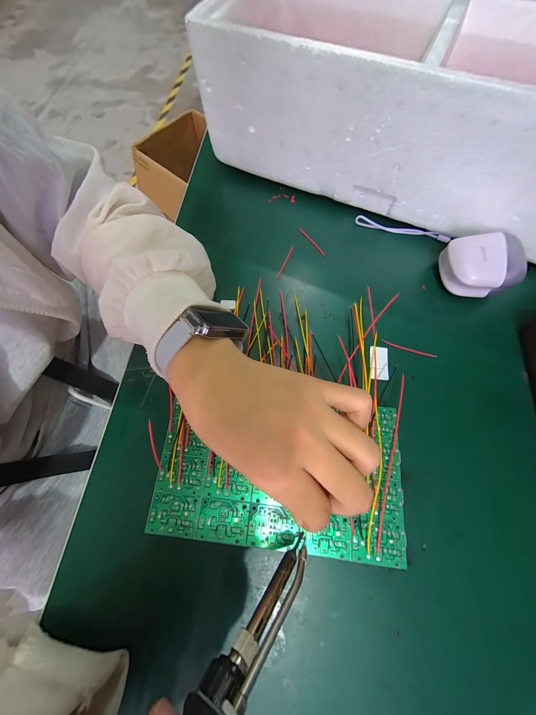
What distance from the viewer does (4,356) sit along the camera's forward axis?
8.51 inches

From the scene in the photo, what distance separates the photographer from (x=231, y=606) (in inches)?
6.05

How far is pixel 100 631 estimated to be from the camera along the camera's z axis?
0.490 feet

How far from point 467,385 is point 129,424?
289 mm

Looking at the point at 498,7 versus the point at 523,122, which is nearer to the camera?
the point at 523,122

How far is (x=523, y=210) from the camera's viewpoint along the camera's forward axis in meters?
0.192

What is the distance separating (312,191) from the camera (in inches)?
10.23

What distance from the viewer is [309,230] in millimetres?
262

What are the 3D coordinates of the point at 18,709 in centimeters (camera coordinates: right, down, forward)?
(-12.6, 17.8, 11.7)

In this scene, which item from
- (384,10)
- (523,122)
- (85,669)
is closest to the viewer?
(85,669)

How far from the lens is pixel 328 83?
177 mm

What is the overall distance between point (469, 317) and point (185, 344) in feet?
0.844

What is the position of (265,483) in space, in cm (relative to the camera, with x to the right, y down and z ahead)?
(-0.1, 5.8, 10.7)

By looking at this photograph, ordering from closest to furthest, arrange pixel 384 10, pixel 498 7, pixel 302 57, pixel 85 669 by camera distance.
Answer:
pixel 85 669 < pixel 302 57 < pixel 498 7 < pixel 384 10

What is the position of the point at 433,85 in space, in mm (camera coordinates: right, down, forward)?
(110, -181, 154)

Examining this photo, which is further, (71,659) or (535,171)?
(535,171)

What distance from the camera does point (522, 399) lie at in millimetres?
187

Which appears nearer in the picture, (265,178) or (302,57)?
(302,57)

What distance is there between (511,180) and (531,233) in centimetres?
5.6

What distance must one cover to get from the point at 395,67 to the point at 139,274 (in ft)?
0.730

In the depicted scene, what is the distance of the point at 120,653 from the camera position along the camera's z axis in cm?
14.2

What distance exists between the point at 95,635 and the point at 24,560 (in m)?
0.194

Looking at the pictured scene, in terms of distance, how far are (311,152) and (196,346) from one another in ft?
0.737
